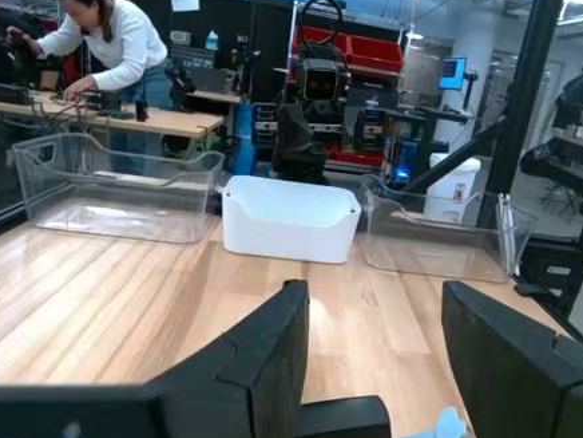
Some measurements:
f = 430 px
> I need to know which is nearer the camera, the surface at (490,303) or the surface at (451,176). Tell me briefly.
That would be the surface at (490,303).
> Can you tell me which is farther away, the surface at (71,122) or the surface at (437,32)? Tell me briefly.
The farther one is the surface at (437,32).
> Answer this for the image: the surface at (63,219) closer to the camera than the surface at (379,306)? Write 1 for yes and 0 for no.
0
